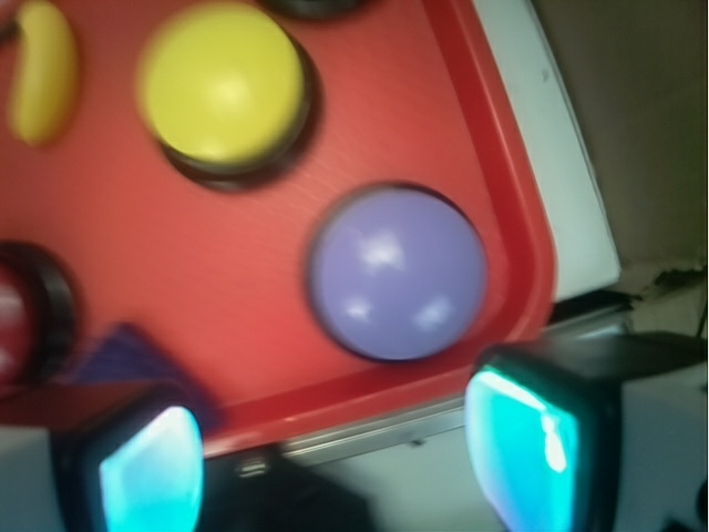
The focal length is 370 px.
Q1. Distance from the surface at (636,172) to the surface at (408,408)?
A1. 161 mm

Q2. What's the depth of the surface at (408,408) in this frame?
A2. 186 mm

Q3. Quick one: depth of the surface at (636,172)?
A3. 164 mm

